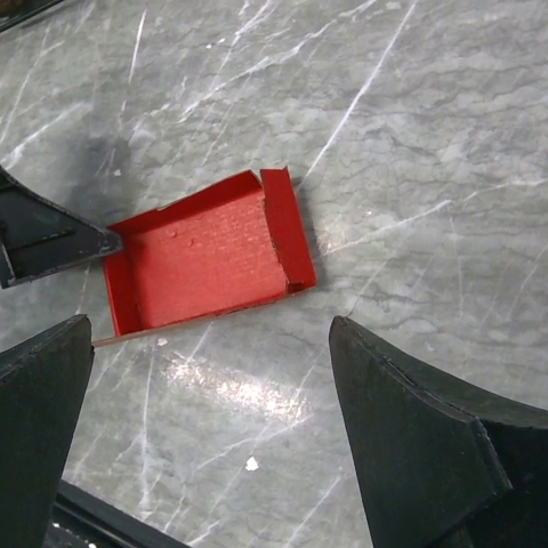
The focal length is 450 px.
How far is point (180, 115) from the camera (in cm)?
34.6
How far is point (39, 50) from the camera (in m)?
0.417
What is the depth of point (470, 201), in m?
0.259
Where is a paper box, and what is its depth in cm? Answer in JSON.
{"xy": [200, 257], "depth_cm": 32.5}
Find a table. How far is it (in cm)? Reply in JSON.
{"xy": [422, 171], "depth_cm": 27.1}
